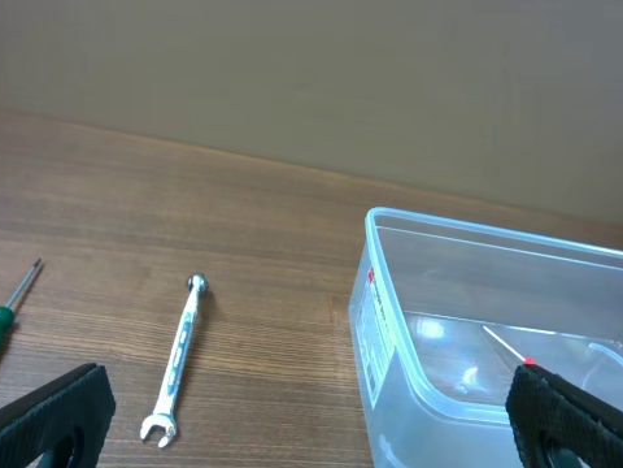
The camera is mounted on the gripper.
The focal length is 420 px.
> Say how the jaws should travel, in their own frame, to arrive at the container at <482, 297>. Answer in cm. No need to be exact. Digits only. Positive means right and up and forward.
[15, -15, 25]
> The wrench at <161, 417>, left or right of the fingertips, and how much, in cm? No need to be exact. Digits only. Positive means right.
-9
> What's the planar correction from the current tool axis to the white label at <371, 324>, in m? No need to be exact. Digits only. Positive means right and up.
[0.04, -0.10]
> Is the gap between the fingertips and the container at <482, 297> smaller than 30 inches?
yep
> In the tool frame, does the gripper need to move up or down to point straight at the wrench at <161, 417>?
down
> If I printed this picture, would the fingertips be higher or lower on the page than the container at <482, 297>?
lower
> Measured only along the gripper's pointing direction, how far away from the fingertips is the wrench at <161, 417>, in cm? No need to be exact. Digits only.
10
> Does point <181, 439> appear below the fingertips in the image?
yep
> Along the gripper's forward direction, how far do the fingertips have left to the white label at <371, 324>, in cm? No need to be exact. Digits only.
15
